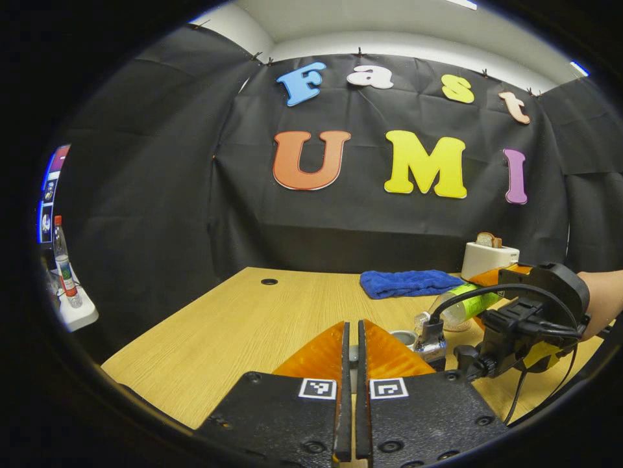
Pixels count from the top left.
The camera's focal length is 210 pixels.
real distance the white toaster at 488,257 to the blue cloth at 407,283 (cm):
28.2
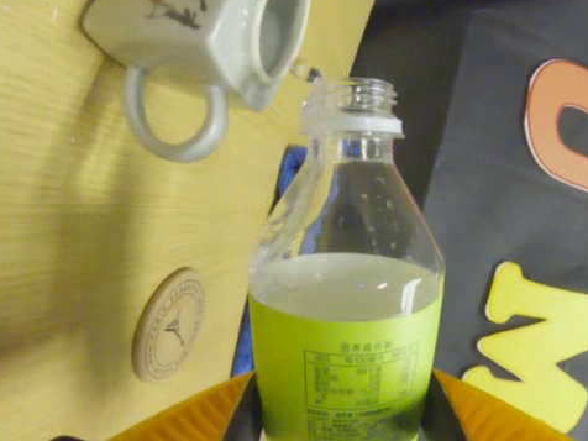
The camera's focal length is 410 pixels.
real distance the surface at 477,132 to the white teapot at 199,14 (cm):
64.9
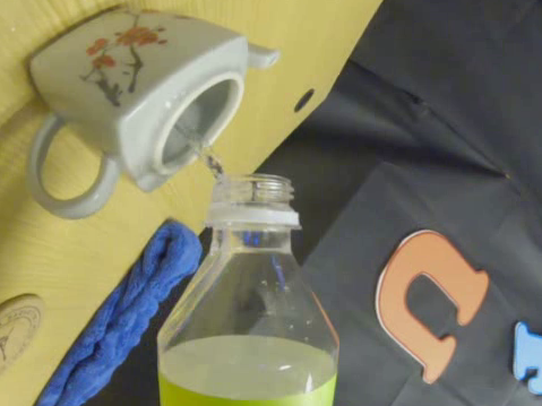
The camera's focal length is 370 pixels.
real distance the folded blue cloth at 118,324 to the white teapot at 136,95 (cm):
41.4
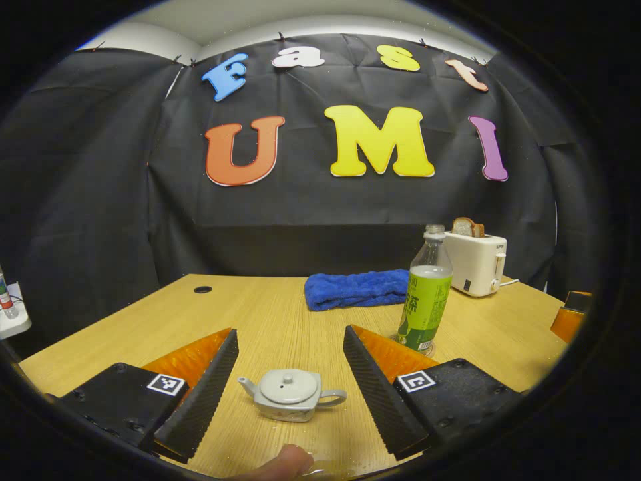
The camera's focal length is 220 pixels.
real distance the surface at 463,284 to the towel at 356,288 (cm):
27.6
